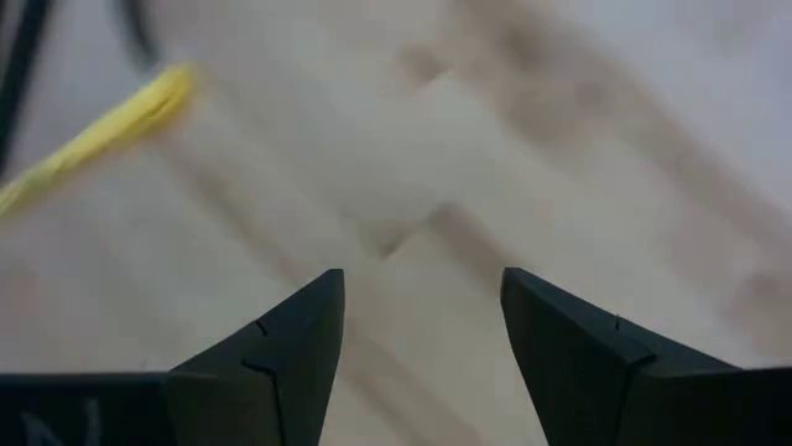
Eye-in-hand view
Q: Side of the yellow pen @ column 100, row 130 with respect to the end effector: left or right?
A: Left for the yellow pen @ column 100, row 130.
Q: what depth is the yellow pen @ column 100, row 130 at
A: I'd say 20.2 centimetres.
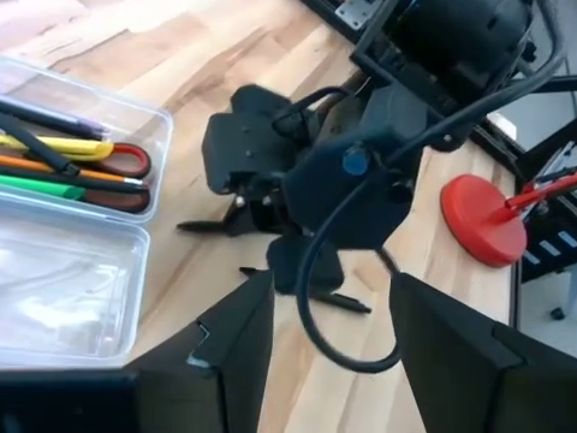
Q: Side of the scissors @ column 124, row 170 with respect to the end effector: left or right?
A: Left for the scissors @ column 124, row 170.
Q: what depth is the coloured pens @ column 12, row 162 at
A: I'd say 31.6 centimetres.
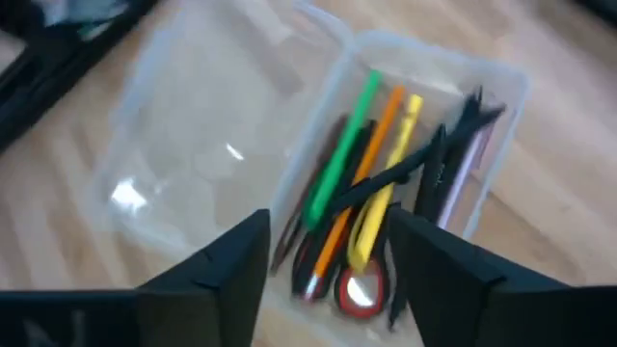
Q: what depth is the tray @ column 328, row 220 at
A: I'd say 22.7 centimetres.
